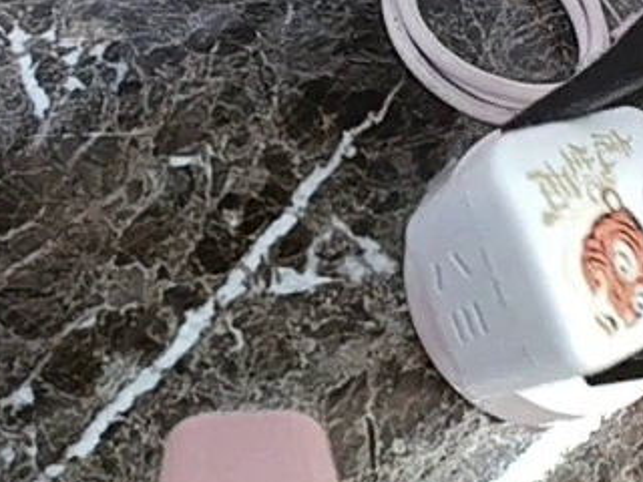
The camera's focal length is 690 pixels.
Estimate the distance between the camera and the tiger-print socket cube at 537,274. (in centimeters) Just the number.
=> 14.3
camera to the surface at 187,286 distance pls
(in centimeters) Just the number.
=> 22.0
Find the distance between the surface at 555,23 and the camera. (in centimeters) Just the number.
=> 28.0
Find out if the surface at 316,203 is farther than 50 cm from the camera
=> No.
